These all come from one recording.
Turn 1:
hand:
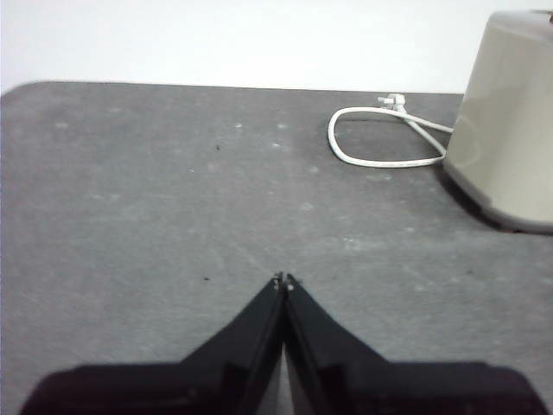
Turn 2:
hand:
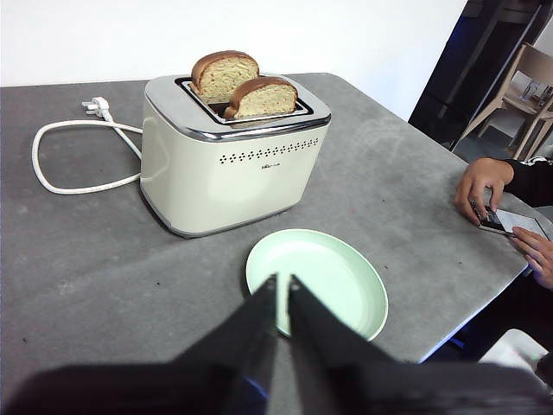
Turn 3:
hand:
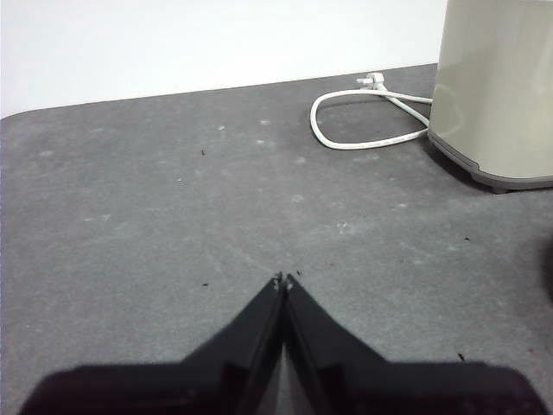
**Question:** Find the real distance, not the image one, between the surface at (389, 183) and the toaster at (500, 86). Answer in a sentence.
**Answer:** In the real scene, the surface at (389, 183) and the toaster at (500, 86) are separated by 13.3 cm, point to point.

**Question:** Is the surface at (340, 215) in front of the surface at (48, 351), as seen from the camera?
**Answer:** no

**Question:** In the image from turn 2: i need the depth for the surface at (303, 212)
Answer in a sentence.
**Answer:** Seen from the camera, the surface at (303, 212) lies at a depth of 67.6 cm.

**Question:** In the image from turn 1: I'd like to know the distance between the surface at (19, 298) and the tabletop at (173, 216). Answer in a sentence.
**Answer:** The distance of the surface at (19, 298) from the tabletop at (173, 216) is about 13.6 cm.

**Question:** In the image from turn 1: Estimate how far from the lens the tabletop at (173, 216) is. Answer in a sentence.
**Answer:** The tabletop at (173, 216) is at a depth of 37.2 cm.

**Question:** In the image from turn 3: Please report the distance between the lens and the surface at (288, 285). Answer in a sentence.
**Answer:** Relative to the camera, the surface at (288, 285) sits at a depth of 12.0 cm.

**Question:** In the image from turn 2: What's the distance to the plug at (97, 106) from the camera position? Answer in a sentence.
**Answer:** The plug at (97, 106) has a depth from the camera of 71.4 cm.

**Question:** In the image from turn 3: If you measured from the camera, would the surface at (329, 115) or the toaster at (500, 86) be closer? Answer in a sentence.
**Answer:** Weighing the surface at (329, 115) against the toaster at (500, 86) for camera distance, the nearer is the toaster at (500, 86).

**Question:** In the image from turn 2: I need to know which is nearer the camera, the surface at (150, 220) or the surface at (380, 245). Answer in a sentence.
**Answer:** The surface at (150, 220) and the surface at (380, 245) differ in depth, and the closer of them is the surface at (150, 220).

